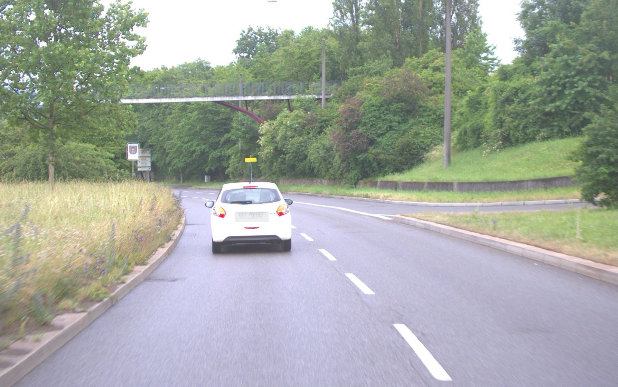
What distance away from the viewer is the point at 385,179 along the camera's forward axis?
64.8 m

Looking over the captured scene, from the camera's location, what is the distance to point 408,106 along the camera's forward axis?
67.2 m

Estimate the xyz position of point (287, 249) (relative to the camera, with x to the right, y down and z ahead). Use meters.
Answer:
(-0.40, 1.25, 23.18)

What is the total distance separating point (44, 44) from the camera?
37.1 m

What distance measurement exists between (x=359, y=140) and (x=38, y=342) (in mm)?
58160

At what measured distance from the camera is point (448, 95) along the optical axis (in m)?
68.4

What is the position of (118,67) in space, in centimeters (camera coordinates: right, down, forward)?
(-671, -429, 3920)

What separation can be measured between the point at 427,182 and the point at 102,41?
22.3 m

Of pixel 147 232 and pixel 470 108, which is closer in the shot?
pixel 147 232

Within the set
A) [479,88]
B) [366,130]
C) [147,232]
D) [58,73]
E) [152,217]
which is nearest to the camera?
[147,232]

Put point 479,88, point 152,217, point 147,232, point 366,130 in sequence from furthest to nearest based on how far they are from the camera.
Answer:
point 479,88
point 366,130
point 152,217
point 147,232

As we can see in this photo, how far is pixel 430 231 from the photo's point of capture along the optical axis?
27472mm

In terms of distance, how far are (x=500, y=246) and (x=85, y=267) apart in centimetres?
1059

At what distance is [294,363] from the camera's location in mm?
9283

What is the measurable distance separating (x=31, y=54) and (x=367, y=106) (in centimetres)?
3391

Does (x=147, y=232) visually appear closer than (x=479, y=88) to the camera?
Yes

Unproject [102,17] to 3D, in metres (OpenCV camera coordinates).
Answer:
(-7.30, -6.11, 39.43)

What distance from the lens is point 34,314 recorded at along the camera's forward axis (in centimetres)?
1100

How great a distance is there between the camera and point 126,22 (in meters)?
39.4

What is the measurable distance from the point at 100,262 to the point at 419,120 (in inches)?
2104

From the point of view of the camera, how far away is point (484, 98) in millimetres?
59131

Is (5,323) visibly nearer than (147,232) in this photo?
Yes

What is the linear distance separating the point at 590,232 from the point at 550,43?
38378 mm
